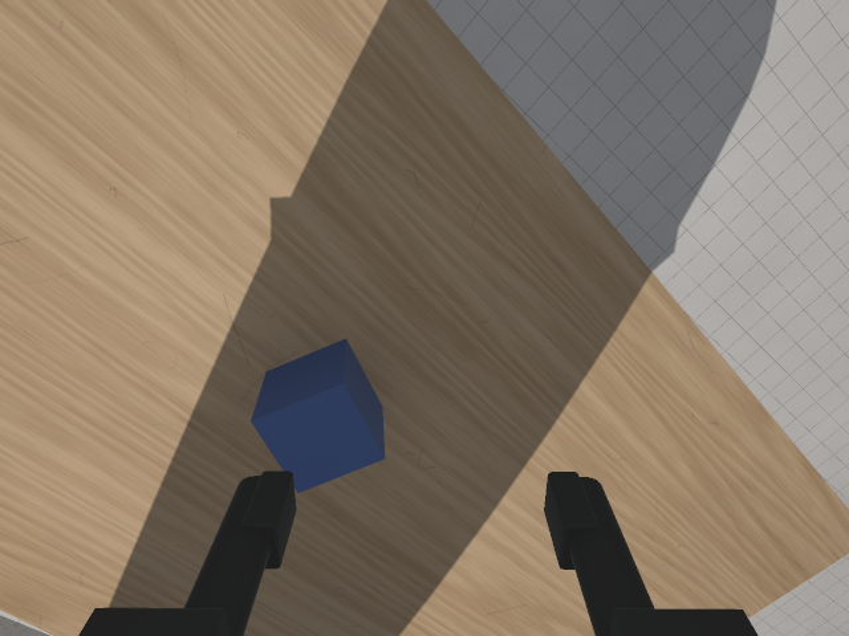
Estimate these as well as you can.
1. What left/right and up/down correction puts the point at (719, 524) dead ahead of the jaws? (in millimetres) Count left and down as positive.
-145, 107
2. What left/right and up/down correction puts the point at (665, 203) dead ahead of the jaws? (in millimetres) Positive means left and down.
-90, -50
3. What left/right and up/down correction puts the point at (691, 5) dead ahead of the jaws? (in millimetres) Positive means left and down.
-87, -115
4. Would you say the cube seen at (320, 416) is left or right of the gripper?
left
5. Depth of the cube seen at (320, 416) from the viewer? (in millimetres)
199
